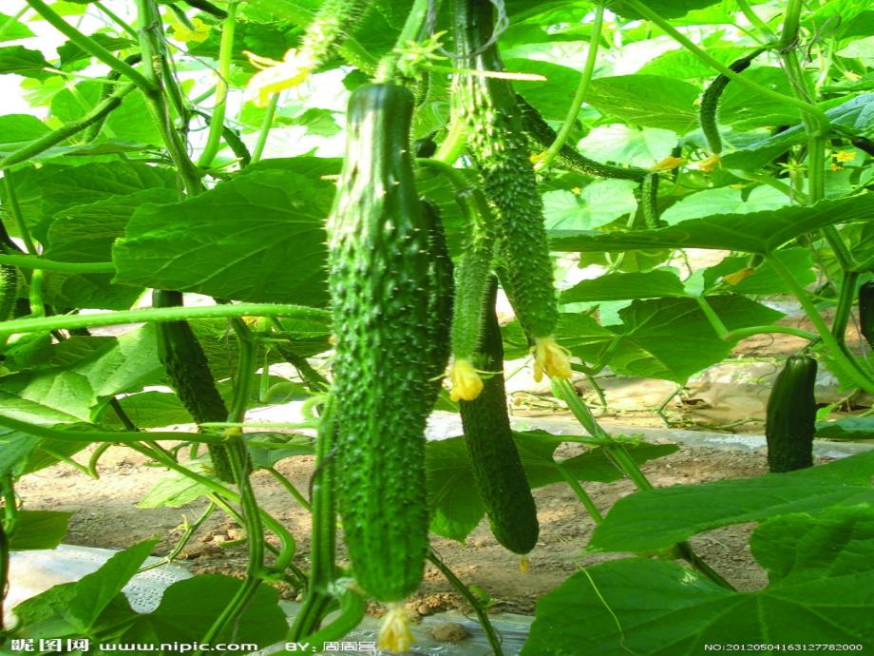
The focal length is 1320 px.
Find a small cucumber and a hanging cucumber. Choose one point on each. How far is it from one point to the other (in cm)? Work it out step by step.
Small cucumber: pixel (499, 446), depth ~ 80.4 cm
Hanging cucumber: pixel (381, 346), depth ~ 56.8 cm
Difference across the image ~ 8.9 cm
Depth difference = 80.4 - 56.8 = 23.6 cm
Straight-line distance = sqrt(difference across the image**2 + depth difference**2) = sqrt(8.9**2 + 23.6**2) = 25.2 cm
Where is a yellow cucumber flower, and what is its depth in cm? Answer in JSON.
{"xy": [276, 75], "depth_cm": 57.0}
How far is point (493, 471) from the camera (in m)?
0.803
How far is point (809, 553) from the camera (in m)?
0.747
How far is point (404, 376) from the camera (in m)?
0.571
